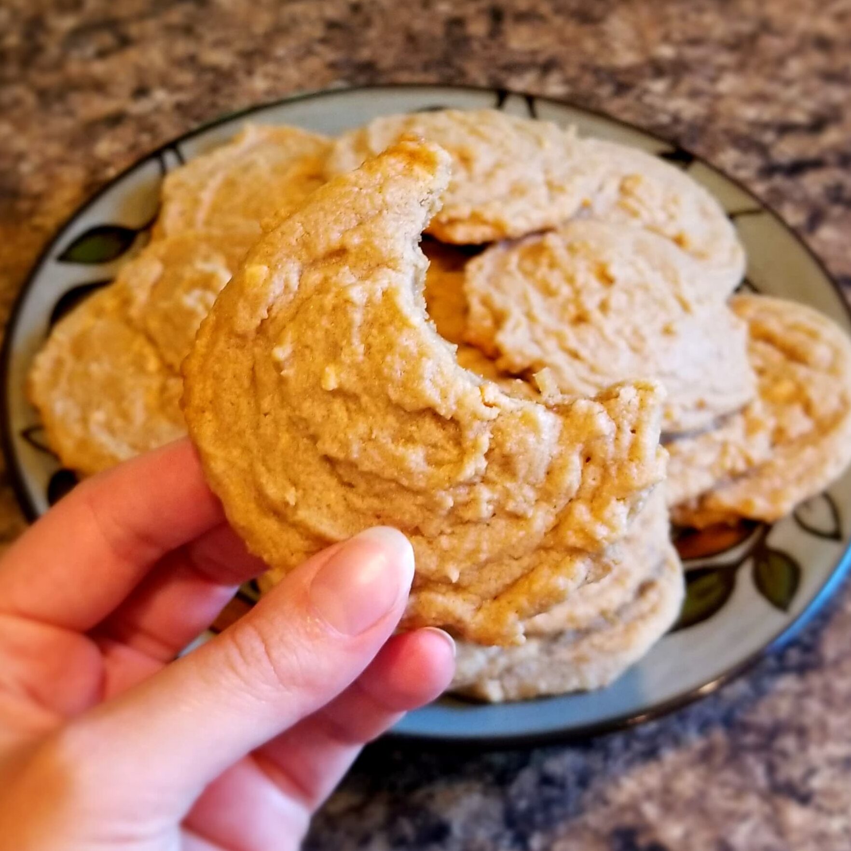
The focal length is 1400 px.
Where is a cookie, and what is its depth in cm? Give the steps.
Location: (402, 416)
Opposite edges: (238, 273), (582, 580)
Apparent span = sqrt((582 - 238)^2 + (580 - 273)^2) = 461 px
Actual span ≈ 7.8 cm
Depth = focal length * actual span / apparent span = 1400 * 7.8 / 461 = 23.7 cm
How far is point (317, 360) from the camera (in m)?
0.235
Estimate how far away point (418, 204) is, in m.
0.241
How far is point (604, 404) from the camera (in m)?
0.234
